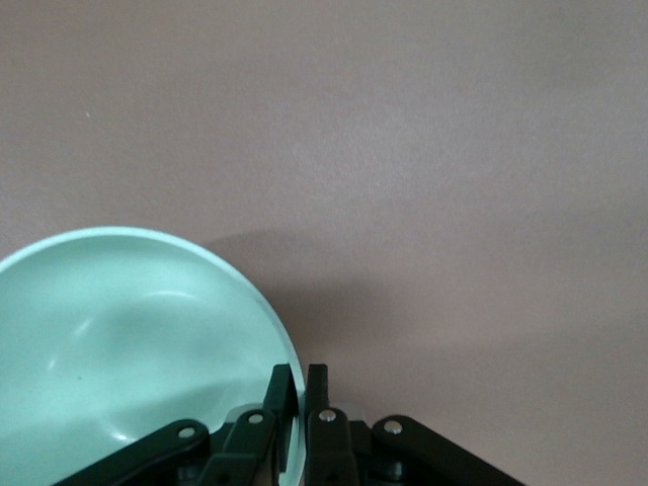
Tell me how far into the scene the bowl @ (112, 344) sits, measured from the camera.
6.9 inches
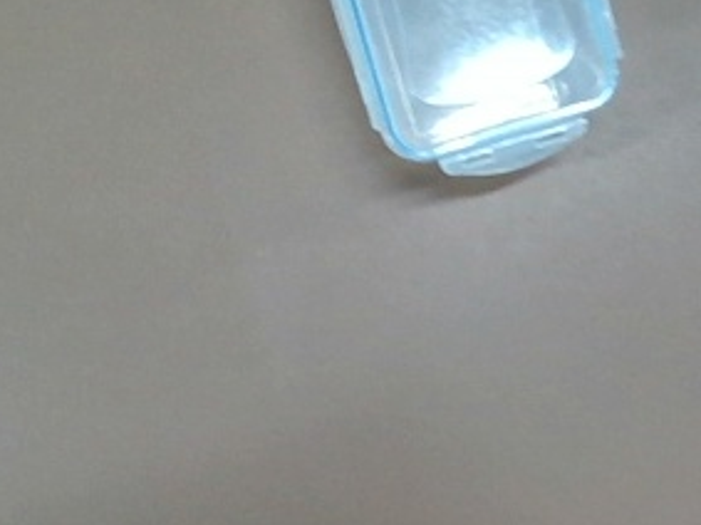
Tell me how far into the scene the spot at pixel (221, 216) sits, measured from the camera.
23.6 inches
